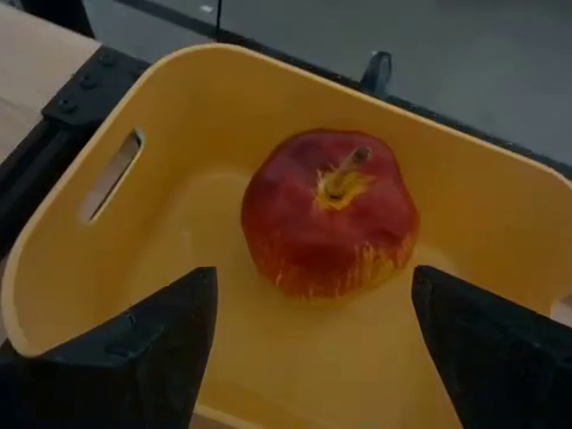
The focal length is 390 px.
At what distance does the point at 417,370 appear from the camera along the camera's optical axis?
198 millimetres

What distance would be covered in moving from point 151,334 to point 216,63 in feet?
0.473

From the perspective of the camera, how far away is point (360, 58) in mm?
1549

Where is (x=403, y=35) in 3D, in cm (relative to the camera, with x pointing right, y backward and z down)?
(50.9, -167.3, -77.9)

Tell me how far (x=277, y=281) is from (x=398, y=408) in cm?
9.8

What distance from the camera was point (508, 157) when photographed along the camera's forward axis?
17.0cm

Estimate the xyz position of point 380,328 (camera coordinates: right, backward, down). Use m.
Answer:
(0.051, -0.205, 0.061)

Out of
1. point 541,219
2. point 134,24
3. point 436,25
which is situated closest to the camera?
point 541,219

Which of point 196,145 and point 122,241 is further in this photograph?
point 196,145

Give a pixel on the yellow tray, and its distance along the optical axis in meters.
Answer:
(70, 252), 0.144 meters

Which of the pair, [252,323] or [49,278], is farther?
[252,323]

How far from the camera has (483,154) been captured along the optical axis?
0.173 metres

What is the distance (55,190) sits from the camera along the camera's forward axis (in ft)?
0.432

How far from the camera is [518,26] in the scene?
186.2cm

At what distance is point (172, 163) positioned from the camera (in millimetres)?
200

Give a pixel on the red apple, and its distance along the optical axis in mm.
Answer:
[330, 215], 142 mm

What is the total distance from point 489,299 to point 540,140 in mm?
1792

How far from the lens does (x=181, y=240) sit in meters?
0.207

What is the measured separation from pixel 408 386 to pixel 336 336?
0.043 m
